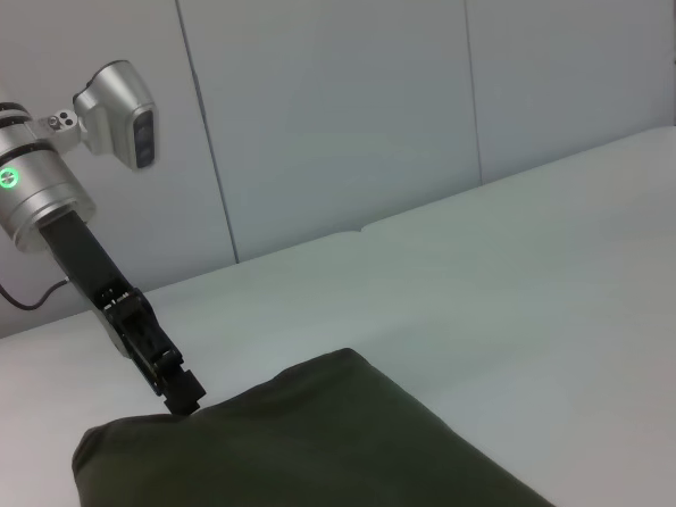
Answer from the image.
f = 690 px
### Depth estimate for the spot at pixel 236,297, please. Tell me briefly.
Approximately 742 mm.

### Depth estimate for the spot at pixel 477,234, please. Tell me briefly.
Approximately 799 mm.

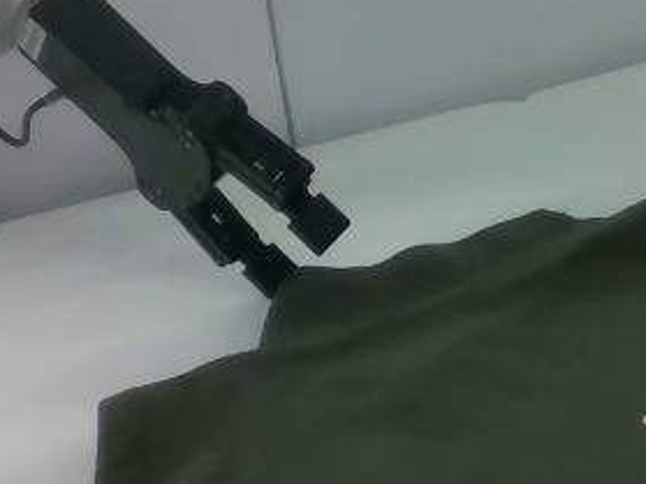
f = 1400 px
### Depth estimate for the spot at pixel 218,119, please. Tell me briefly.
Approximately 589 mm.

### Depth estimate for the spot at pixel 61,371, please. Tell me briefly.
Approximately 600 mm.

